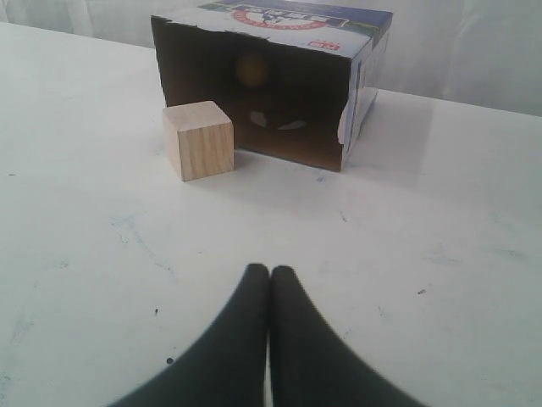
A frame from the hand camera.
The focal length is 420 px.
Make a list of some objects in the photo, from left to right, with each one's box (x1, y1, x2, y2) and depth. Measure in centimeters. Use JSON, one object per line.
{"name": "open cardboard box", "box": [152, 0, 391, 170], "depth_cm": 41.3}
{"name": "wooden block", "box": [163, 101, 234, 181], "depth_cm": 42.9}

